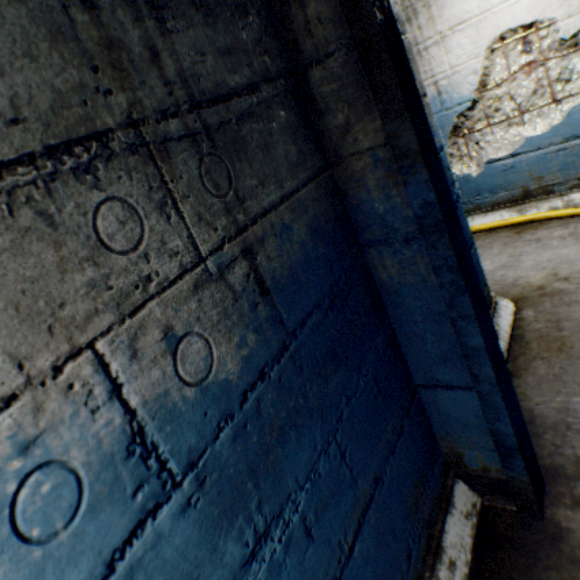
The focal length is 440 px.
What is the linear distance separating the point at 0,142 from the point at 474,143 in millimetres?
4547

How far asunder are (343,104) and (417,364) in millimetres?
1042

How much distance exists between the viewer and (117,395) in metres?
0.78

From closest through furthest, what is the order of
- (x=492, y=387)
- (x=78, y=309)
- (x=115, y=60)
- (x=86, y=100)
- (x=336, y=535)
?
(x=78, y=309)
(x=86, y=100)
(x=115, y=60)
(x=336, y=535)
(x=492, y=387)

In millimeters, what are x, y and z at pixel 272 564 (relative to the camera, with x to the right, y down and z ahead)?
(-47, 642, 1063)

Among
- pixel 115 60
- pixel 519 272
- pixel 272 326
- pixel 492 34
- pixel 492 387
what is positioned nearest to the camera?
pixel 115 60

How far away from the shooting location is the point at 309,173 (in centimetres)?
144

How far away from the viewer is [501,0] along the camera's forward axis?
376cm

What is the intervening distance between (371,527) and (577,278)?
2678 millimetres

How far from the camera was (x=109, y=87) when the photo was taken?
841 millimetres

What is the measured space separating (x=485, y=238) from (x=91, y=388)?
440 cm

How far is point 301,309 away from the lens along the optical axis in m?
1.30

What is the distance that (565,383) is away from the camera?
2.49 metres

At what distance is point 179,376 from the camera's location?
0.90 m

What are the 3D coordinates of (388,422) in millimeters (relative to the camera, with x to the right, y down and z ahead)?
(343, 472, 1644)

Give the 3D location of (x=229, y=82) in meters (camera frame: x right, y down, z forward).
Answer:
(-0.17, -0.57, 1.16)

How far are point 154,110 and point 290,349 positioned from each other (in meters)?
0.71

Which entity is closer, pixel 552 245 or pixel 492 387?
pixel 492 387

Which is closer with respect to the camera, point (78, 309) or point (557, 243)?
point (78, 309)

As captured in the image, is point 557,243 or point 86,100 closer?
point 86,100

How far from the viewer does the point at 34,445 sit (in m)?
0.66

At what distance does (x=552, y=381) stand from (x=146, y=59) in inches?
100

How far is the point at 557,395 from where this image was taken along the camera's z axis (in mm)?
2432
